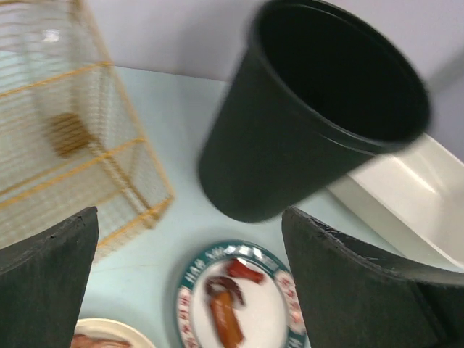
If only the left half of the picture were kept, would the part of the basket at pixel 17,146 be cropped out?

No.

To slide the black bin at pixel 332,57 to the nearest side edge of the photo, which way should it move, left or right?

Right.

